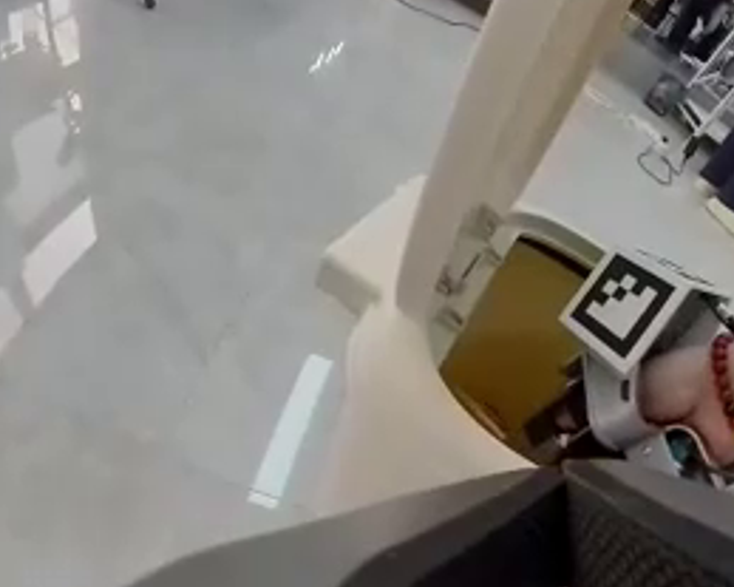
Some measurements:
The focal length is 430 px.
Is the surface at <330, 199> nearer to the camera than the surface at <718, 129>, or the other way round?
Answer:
The surface at <330, 199> is in front.
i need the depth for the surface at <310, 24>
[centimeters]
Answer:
Roughly 125 centimetres.
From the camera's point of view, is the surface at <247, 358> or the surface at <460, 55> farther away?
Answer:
My answer is the surface at <460, 55>.
